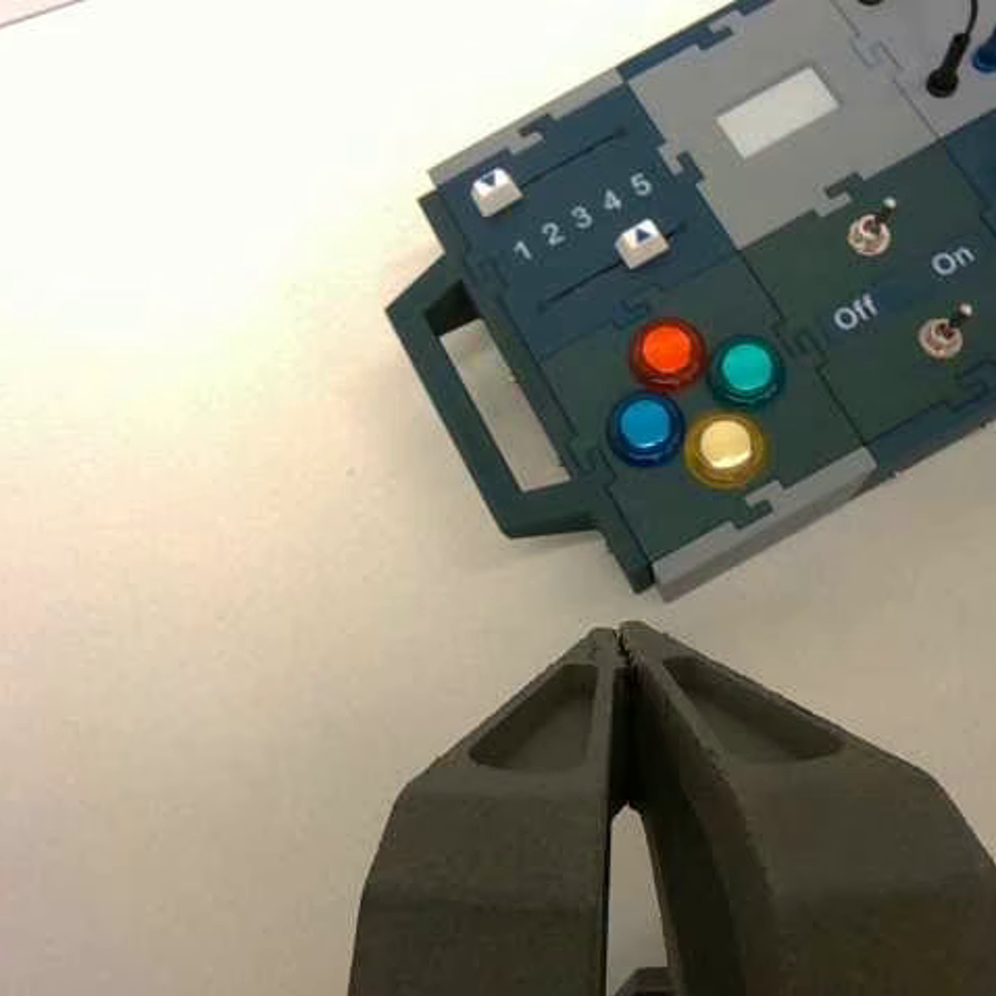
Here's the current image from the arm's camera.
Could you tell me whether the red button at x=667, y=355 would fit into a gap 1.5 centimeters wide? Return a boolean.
False
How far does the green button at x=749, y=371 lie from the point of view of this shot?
Roughly 36.2 centimeters
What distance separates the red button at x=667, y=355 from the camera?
Roughly 36.8 centimeters
